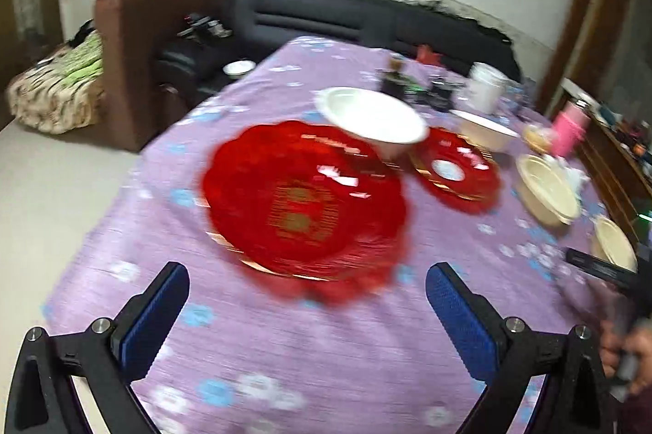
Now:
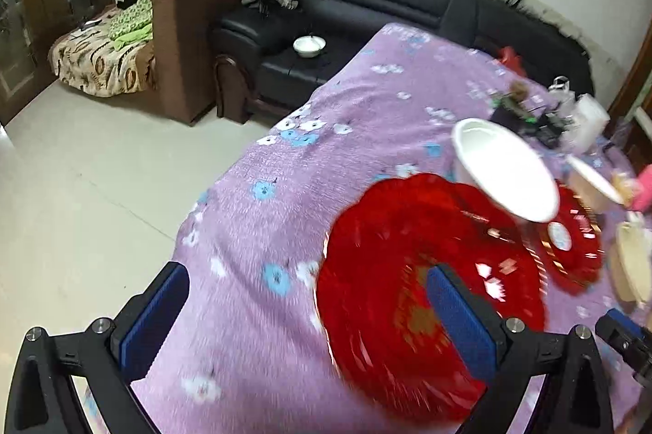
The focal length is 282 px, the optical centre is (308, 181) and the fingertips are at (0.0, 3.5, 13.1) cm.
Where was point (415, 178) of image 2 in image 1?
[280, 124]
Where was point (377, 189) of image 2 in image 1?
[249, 131]
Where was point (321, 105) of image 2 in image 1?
[225, 96]
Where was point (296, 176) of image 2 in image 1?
[202, 139]
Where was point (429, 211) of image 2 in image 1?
[294, 145]
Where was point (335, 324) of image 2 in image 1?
[220, 217]
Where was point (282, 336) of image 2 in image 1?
[185, 230]
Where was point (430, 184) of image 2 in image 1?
[294, 127]
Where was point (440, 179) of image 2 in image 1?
[302, 124]
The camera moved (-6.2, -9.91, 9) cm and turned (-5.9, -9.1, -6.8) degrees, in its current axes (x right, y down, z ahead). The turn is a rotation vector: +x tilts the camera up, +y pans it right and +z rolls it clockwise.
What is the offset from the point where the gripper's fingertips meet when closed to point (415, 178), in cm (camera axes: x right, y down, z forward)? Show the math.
Match in image 1: (280, 124)
Lens distortion: small
With the camera's turn undone = (280, 124) rotated by (5.9, 9.1, 6.8) degrees = (334, 93)
Disparity in y = 93 - 178 = -85 px
Pixels from centre = 93 - 181 = -88 px
Depth = (focal length · move down - pixels from centre · move ahead) / disparity = (282 · (-9.91) - (-88) · 9) / (-85) = (-2794.62 - (-792)) / (-85) = -2002.62 / (-85) = 23.6 cm
Right of the camera ≈ 9.4 cm
Down from the camera ≈ -0.3 cm
Offset = (right, down, depth) - fingertips = (9.4, -0.3, 23.6) - (0.0, 3.5, 13.1) = (9.4, -3.8, 10.5) cm
Would the fingertips close on that exact spot? no
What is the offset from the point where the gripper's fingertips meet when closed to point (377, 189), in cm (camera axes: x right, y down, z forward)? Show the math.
Match in image 1: (249, 131)
Lens distortion: small
With the camera's turn undone = (249, 131) rotated by (5.9, 9.1, 6.8) degrees = (302, 98)
Disparity in y = 98 - 189 = -91 px
Pixels from centre = 98 - 181 = -83 px
Depth = (focal length · move down - pixels from centre · move ahead) / disparity = (282 · (-9.91) - (-83) · 9) / (-91) = (-2794.62 - (-747)) / (-91) = -2047.62 / (-91) = 22.5 cm
Right of the camera = (x - centre x) · depth / focal length = (377 - 308) · 22.5 / 282 = 5.5 cm
Down from the camera = (y - centre y) · depth / focal length = (189 - 181) · 22.5 / 282 = 0.6 cm
Offset = (right, down, depth) - fingertips = (5.5, 0.6, 22.5) - (0.0, 3.5, 13.1) = (5.5, -2.9, 9.4) cm
Would the fingertips close on that exact spot? no
